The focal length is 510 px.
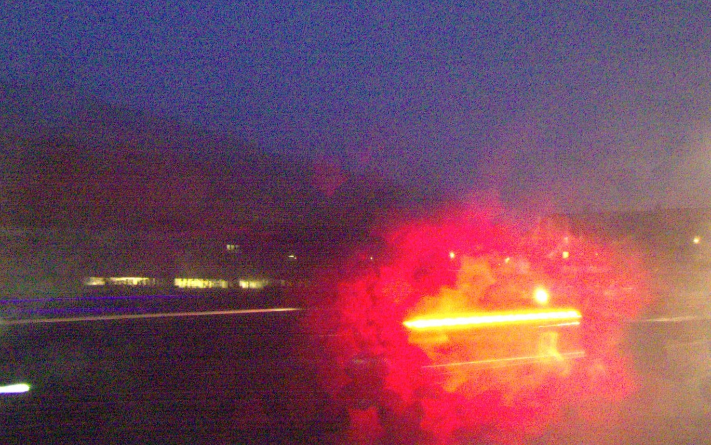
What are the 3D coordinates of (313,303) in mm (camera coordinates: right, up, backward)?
(-215, -400, -2581)

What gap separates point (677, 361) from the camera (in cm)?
760

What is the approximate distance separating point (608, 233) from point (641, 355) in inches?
1640

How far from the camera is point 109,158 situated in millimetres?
22126

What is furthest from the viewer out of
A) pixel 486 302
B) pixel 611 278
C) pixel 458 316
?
pixel 611 278

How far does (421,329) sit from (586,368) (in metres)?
2.06

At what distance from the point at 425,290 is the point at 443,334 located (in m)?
0.31

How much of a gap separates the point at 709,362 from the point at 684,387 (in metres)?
2.27

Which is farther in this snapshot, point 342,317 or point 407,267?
point 407,267

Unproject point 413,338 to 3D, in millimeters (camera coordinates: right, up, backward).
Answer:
(329, -638, -2929)

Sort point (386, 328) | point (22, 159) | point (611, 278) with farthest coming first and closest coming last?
point (611, 278) → point (22, 159) → point (386, 328)

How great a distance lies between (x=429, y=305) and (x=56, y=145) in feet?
74.6

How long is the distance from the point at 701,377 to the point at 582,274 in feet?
142

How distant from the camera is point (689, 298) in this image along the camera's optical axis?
12.7 m

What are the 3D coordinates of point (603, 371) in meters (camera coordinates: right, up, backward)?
(2.16, -1.26, -4.64)

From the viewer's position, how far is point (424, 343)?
3.02m

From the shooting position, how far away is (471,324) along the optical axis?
10.7 feet

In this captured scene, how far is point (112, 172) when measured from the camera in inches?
871

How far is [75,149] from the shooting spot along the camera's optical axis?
2061 centimetres

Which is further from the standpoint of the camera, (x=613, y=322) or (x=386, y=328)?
(x=613, y=322)

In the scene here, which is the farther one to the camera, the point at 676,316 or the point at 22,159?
the point at 22,159

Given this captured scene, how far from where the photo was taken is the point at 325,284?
267cm

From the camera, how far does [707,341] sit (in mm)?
9818
